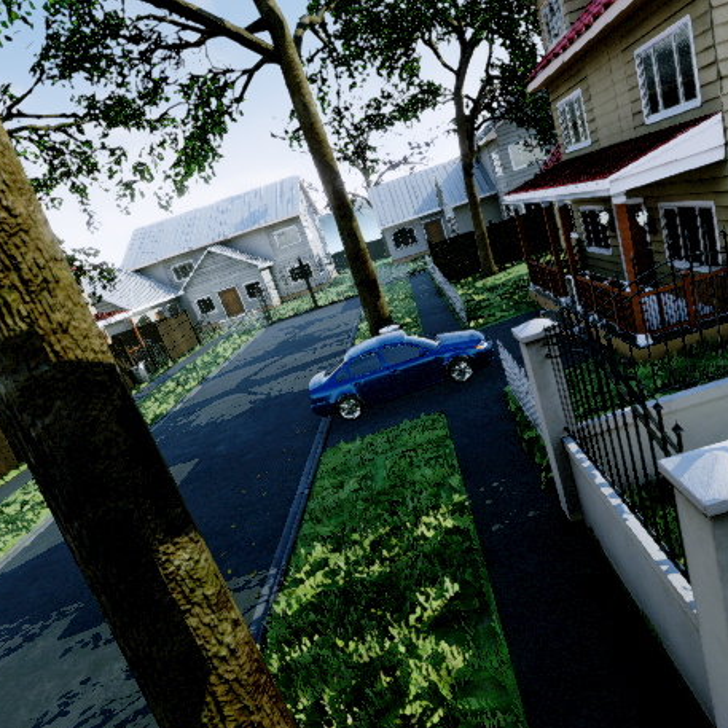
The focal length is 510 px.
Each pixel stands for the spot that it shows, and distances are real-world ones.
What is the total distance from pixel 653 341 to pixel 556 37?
9.39 metres

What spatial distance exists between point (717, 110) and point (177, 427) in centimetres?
1617

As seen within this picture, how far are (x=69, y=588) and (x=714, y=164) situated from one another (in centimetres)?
1330

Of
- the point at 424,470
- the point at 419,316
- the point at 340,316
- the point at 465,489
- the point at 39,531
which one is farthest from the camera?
the point at 340,316

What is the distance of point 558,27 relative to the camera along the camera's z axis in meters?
13.0

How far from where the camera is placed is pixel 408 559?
249 inches

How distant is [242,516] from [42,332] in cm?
792

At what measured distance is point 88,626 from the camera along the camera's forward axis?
7.88 metres

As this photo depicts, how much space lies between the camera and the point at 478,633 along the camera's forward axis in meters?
5.00

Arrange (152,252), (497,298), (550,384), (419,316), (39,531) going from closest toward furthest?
(550,384) → (39,531) → (497,298) → (419,316) → (152,252)

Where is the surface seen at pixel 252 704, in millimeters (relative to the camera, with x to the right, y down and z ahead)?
(-549, 1725, 2622)

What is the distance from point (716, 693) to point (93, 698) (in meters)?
6.69

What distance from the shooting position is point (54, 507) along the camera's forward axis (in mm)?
2347

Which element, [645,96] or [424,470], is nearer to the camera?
[424,470]

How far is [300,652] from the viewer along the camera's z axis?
5.70 meters

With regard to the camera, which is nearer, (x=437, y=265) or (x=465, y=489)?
(x=465, y=489)

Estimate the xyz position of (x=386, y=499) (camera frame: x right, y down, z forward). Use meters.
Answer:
(0.39, 2.16, 8.08)

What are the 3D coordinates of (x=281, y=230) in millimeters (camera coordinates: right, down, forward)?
(-6451, -10797, 42135)

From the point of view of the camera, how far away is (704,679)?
3334mm

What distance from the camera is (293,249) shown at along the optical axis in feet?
139

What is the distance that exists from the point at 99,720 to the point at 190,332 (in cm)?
3025

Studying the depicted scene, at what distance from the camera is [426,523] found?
272 inches

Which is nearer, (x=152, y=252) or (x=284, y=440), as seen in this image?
(x=284, y=440)
